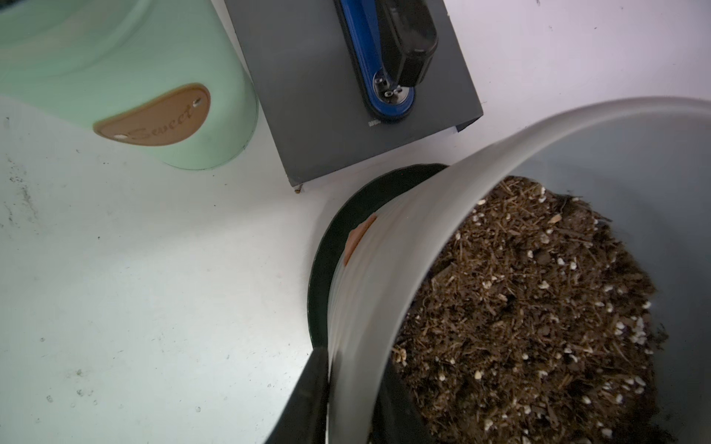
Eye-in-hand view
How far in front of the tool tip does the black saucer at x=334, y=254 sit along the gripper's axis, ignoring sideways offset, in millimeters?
Roughly 121 mm.
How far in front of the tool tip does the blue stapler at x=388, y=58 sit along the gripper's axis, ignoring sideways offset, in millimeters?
Roughly 119 mm.
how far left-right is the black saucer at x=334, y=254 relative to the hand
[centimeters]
Left: 1.5 cm.
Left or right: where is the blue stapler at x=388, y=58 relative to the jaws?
Right.
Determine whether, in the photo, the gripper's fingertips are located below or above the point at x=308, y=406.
Above.
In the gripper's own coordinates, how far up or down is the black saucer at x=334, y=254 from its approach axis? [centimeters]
Down: 3.7 cm.
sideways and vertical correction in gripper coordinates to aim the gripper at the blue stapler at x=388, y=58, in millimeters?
Right: 23 mm / up: 102 mm.
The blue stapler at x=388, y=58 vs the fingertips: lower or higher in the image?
Higher.
